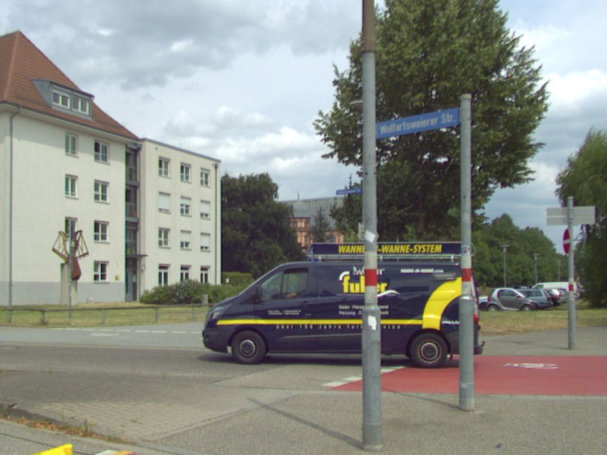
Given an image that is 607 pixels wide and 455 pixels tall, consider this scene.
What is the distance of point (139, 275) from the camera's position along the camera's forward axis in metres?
47.7

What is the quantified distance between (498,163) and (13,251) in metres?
27.8

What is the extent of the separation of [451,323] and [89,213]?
35201 millimetres

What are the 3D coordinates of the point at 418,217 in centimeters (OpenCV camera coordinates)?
(379, -32, 2288)

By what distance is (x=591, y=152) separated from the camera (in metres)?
40.0

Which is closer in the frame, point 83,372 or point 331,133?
point 83,372

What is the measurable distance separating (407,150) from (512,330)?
10.6 meters

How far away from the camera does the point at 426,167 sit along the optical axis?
2287 cm

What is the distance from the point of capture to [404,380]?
10.4m

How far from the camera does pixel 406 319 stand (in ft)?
39.4

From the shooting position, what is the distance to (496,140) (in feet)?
67.6

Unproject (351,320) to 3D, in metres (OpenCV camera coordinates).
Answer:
(0.85, 1.65, 12.03)

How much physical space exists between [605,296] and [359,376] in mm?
37680

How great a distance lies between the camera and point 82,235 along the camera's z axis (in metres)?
41.8

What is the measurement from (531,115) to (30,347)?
15.9 meters

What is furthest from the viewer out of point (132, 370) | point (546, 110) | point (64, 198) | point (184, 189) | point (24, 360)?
point (184, 189)

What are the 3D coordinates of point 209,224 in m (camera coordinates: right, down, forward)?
(-8.22, -0.27, 55.88)

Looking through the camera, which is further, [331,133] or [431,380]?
[331,133]

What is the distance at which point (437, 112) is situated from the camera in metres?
8.23

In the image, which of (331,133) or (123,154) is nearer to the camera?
(331,133)

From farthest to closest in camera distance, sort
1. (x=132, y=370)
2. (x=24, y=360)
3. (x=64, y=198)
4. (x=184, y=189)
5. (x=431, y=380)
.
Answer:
(x=184, y=189)
(x=64, y=198)
(x=24, y=360)
(x=132, y=370)
(x=431, y=380)

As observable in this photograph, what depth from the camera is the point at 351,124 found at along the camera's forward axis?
22.1 meters

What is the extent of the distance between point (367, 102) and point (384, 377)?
5738mm
